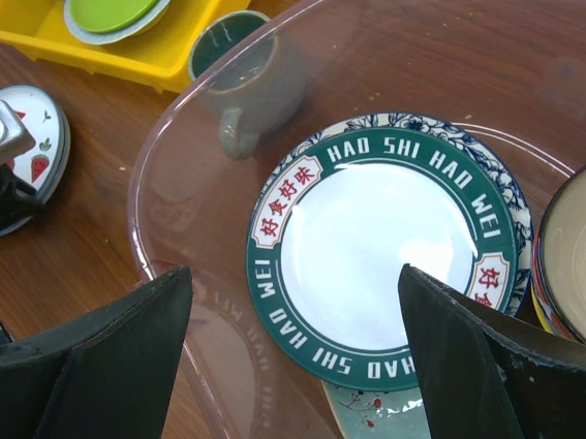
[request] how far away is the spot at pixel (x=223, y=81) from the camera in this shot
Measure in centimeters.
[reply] 27.6 cm from the camera.
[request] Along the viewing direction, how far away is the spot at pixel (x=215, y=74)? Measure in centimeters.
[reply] I'd say 27.1 cm.
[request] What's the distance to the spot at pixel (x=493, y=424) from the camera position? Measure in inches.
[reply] The camera is 3.0 in from the spot at pixel (x=493, y=424).
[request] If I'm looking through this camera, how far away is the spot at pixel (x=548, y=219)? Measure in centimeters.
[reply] It's about 21.8 cm away.
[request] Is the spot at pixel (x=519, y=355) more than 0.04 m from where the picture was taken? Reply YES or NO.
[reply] YES
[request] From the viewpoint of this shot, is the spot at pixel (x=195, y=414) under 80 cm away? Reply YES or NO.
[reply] YES
